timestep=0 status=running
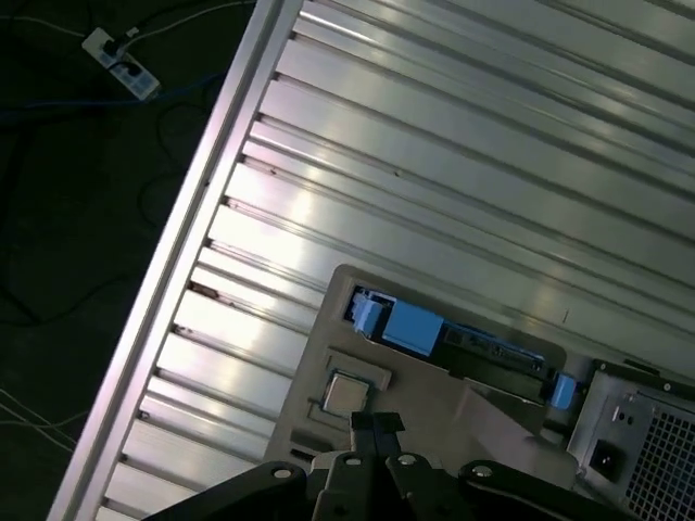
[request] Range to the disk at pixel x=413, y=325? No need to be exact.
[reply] 22 cm
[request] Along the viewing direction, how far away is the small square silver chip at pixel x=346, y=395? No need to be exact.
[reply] 35 cm
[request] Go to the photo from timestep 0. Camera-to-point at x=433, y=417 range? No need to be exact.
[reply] 37 cm
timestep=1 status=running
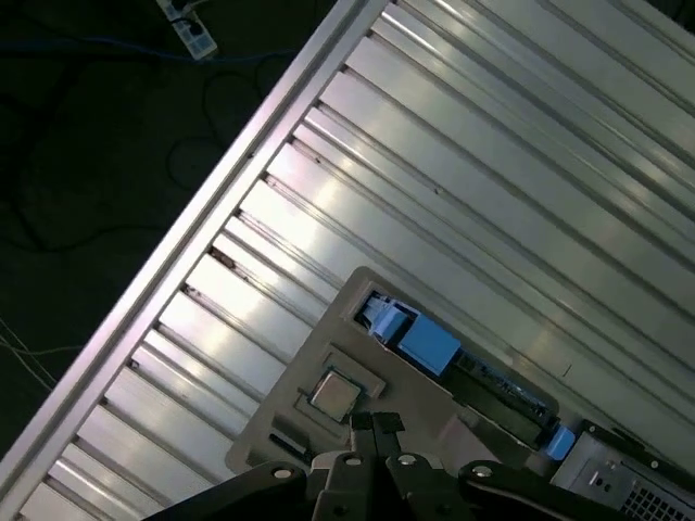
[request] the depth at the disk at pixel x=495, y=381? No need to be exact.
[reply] 22 cm
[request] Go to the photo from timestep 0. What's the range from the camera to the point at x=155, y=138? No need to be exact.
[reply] 119 cm
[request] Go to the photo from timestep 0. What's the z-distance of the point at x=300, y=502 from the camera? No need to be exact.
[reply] 11 cm
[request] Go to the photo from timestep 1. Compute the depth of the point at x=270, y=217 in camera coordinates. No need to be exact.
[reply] 38 cm
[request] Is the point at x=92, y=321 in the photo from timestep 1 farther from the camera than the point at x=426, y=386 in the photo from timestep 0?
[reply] yes
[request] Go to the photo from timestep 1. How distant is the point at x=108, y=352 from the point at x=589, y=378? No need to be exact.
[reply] 43 cm
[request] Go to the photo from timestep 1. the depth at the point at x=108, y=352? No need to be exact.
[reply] 37 cm
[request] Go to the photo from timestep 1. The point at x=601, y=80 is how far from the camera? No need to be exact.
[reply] 39 cm
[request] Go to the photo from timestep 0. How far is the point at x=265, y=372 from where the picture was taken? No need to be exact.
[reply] 37 cm
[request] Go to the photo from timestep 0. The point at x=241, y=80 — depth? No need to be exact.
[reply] 38 cm
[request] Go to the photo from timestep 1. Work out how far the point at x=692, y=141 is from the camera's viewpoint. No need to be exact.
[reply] 39 cm
